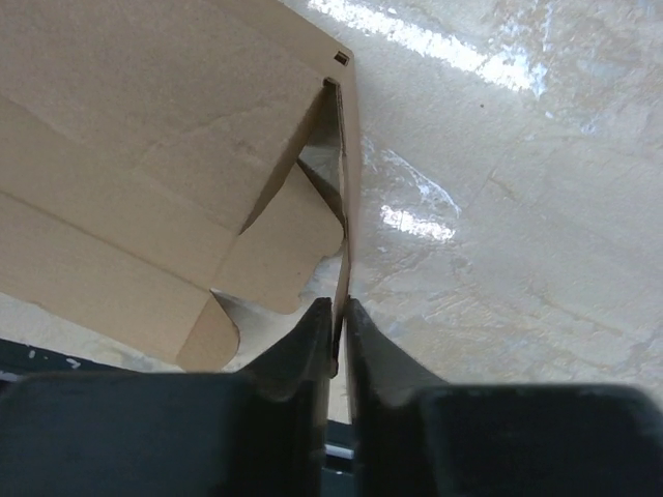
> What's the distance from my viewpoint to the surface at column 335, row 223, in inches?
approximately 8.2 inches
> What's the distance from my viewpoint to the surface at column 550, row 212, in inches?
approximately 8.2 inches
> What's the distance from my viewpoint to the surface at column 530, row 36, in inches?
approximately 6.9 inches
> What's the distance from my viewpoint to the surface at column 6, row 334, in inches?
approximately 9.3 inches
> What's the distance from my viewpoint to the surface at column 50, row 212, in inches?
approximately 8.0 inches
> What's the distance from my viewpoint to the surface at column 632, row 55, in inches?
approximately 7.0 inches
